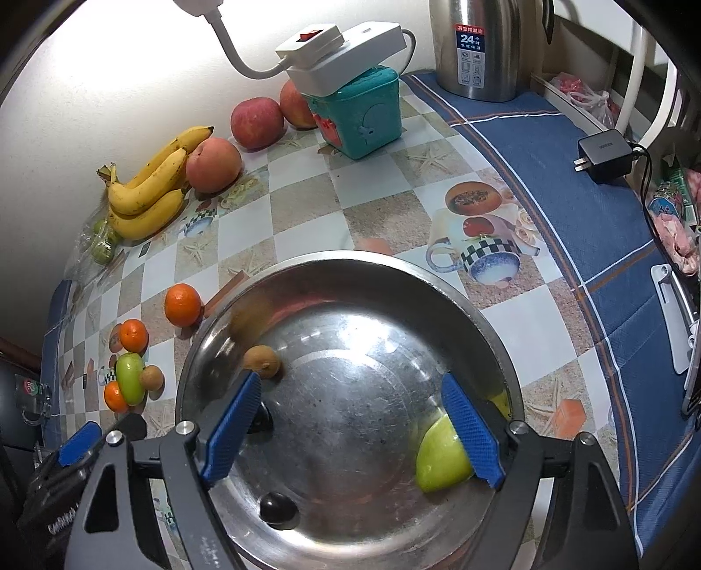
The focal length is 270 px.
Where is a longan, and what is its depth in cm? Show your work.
Location: (262, 362)
Opposite edges: (245, 352), (280, 369)
Size in pixels = √((280 − 245)² + (369 − 352)²) = 39 px
Physical size ≈ 2.8 cm
Depth = focal length × physical size / size in pixels = 270 × 2.8 / 39 = 19.4 cm
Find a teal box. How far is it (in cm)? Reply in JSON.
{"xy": [364, 114], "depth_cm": 20.6}
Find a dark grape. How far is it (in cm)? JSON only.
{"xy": [277, 507], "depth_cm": 13.9}
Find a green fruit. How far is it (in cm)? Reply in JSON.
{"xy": [438, 465], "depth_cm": 11.8}
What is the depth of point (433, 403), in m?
0.16
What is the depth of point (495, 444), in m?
0.06
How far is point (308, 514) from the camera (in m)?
0.15
